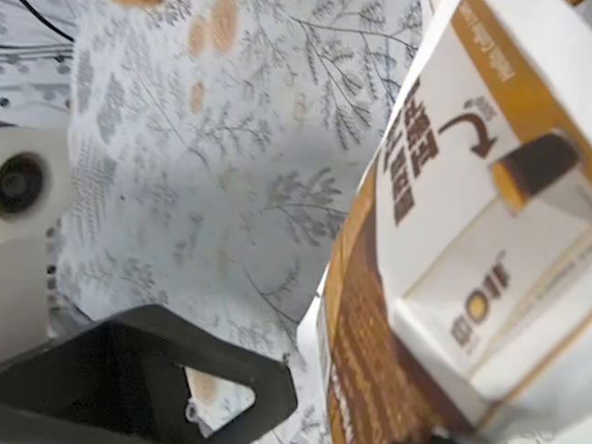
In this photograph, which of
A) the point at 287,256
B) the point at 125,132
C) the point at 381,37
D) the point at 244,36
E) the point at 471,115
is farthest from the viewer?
the point at 125,132

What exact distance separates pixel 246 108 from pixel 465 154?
0.287 metres

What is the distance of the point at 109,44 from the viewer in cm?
58.8

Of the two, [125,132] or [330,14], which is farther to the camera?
[125,132]

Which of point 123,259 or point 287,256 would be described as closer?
point 287,256

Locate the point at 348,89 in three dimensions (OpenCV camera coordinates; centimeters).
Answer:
(2.6, -5.9, 28.6)

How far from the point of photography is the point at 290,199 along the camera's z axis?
33.2 cm

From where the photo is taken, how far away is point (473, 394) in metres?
0.087

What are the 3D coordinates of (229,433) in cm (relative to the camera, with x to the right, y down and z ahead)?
(-2.0, 6.5, 23.1)

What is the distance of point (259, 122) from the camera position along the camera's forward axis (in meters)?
0.359

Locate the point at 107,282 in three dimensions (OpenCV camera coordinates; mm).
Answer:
(-154, 43, 584)

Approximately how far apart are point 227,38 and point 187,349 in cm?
21.4

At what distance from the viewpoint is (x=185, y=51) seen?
445mm

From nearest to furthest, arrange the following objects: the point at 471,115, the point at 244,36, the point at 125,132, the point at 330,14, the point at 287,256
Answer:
the point at 471,115 < the point at 330,14 < the point at 287,256 < the point at 244,36 < the point at 125,132

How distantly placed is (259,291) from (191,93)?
0.150m

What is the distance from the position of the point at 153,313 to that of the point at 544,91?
194mm

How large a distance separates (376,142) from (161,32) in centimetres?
27.7

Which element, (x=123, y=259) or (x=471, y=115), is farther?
(x=123, y=259)

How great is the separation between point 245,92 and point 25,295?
171 mm

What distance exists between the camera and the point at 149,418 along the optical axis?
254mm

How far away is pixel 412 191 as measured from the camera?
0.105 metres

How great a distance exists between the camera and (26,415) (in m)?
0.194

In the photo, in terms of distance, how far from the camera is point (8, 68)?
734mm
